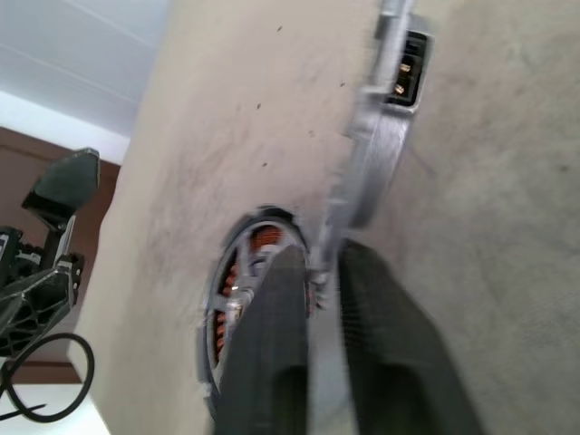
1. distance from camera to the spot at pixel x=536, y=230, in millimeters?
91
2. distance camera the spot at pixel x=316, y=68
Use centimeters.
19.8
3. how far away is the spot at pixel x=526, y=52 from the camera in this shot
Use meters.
0.104
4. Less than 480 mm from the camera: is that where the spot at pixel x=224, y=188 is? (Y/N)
Y.
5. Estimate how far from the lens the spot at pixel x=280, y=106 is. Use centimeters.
22.0
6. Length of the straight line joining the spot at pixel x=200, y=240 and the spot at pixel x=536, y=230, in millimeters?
224
